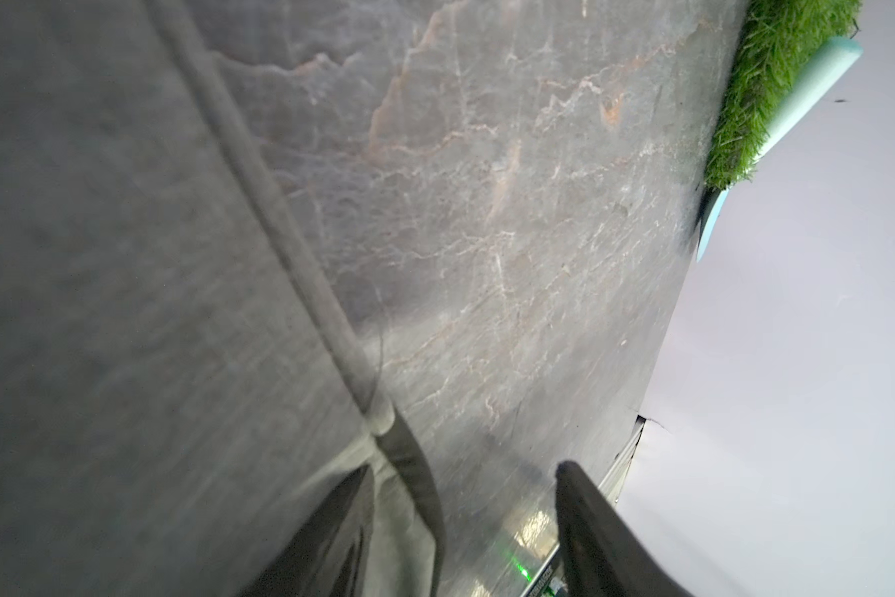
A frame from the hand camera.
**Question:** Determine the axial distance between the fingertips and the turf at pixel 790,24.
**Answer:** About 224 mm

**Question:** pointing at the turf at pixel 790,24: required horizontal and vertical move
**Answer:** Right: 232 mm, up: 139 mm

